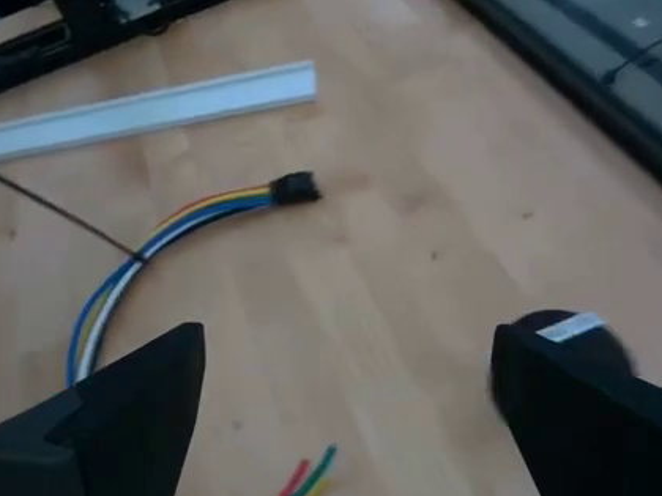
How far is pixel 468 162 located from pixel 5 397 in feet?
1.31

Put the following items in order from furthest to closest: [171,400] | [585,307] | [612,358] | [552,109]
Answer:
[552,109] → [585,307] → [612,358] → [171,400]

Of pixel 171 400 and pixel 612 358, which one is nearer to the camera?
pixel 171 400

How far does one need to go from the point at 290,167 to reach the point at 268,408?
218mm

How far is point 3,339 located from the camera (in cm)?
38.9

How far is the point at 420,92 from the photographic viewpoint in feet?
1.60

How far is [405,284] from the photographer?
36.5cm

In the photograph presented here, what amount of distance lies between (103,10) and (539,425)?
0.66 meters

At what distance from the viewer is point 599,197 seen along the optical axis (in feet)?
1.26

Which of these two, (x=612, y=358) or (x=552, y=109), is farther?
(x=552, y=109)

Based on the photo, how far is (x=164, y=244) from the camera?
1.352 feet

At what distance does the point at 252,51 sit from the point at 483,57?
0.24 m

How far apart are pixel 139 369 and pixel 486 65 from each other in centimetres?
48.8

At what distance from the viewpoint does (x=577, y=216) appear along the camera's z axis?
14.80 inches

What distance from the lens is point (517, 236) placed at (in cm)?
37.4

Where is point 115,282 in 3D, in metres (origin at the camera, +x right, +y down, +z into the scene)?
(-0.170, 0.027, 0.393)

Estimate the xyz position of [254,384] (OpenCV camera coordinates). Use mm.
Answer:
(-51, 91, 336)

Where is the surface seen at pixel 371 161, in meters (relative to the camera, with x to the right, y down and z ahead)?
(0.034, -0.074, 0.443)

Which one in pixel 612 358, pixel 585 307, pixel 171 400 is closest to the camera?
pixel 171 400

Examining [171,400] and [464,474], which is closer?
[171,400]

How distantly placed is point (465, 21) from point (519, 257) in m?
0.29

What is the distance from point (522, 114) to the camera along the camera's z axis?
448 millimetres

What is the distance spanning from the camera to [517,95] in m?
0.46
